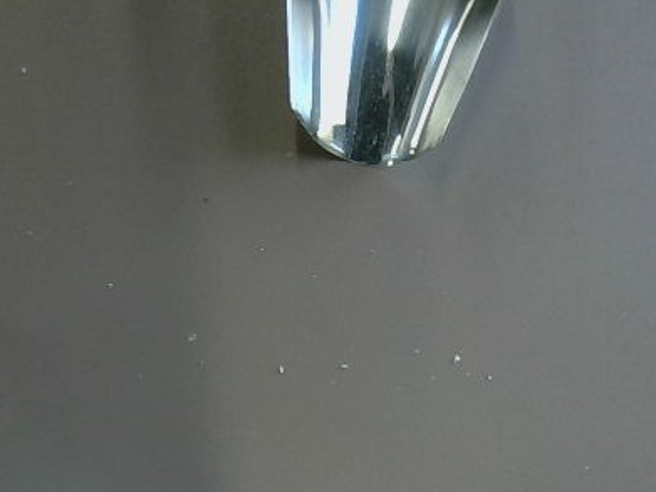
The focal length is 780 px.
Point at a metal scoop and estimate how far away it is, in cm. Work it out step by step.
Position in the image: (390, 5)
Edges: (289, 47), (480, 47)
Size in the image = 480 - 289 = 191 px
True size ≈ 8.1 cm
Distance from the camera = focal length * true size / size in the image = 780 * 8.1 / 191 = 33.1 cm
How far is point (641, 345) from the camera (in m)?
0.365
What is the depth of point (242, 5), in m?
0.348
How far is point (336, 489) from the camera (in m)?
0.358
